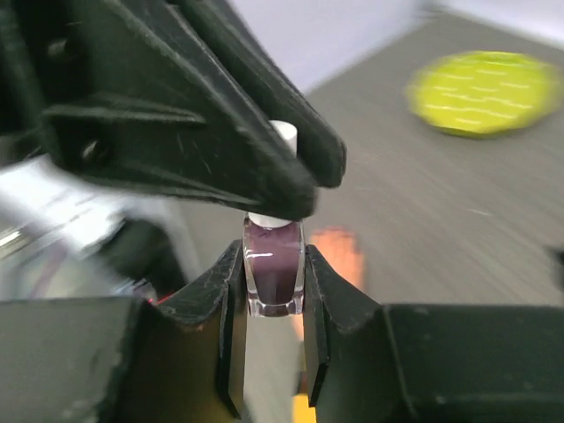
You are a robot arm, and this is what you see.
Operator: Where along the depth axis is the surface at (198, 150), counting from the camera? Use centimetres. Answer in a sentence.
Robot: The distance between the lens and the surface at (198, 150) is 10 centimetres.
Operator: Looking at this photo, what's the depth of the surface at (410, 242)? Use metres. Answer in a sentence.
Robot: The surface at (410, 242) has a depth from the camera of 0.46 metres.
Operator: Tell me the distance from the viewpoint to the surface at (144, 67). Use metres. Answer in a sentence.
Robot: Along the camera's viewing axis, the surface at (144, 67) is 0.09 metres out.
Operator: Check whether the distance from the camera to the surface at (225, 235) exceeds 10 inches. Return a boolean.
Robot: True
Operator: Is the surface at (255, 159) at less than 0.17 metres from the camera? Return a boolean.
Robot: True
